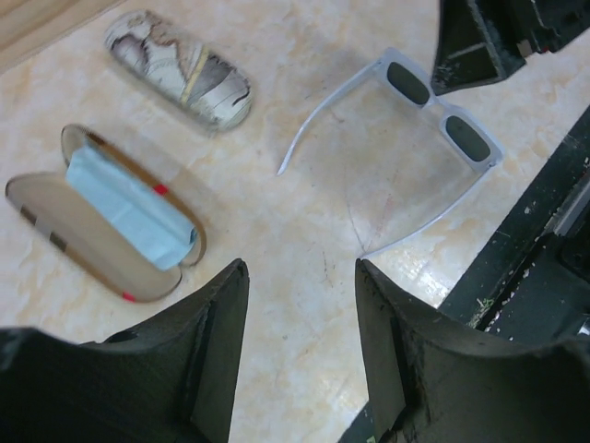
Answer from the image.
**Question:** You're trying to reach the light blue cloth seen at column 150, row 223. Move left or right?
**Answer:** Left

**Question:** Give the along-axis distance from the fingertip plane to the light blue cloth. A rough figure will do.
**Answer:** 117 mm

